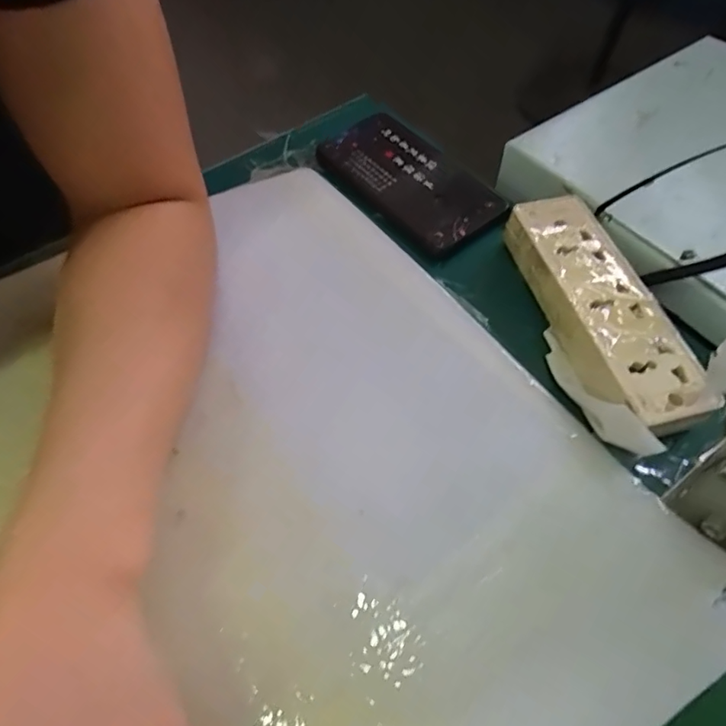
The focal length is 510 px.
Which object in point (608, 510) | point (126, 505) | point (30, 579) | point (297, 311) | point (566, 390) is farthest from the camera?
point (297, 311)

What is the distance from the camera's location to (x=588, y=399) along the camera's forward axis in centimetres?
28.5

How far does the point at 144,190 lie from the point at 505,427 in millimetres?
244

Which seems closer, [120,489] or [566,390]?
[120,489]

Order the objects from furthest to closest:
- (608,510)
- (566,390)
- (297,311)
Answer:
(297,311) > (566,390) > (608,510)

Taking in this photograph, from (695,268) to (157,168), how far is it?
0.31m

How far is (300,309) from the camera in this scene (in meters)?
0.34

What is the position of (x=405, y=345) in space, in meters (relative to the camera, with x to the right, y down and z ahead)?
(0.027, -0.012, 0.325)

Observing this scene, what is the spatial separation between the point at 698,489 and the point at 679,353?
77 millimetres

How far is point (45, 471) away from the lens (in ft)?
0.74

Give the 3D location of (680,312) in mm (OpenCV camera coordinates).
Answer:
(205, -33, 326)

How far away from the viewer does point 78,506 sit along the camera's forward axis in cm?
21.9

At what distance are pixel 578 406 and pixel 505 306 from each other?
93 mm

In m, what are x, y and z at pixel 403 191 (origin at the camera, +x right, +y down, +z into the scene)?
(0.032, -0.133, 0.393)

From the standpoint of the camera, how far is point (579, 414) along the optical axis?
0.29 meters

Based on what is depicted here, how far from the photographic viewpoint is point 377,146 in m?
0.42

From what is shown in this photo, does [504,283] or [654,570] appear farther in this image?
[504,283]

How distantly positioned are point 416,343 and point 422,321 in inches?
0.61

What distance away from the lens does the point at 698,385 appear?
0.27 metres

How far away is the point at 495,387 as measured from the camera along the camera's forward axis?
1.004 ft

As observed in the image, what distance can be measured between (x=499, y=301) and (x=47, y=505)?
0.29m

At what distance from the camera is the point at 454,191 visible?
1.268ft

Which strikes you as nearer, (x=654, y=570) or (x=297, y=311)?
(x=654, y=570)
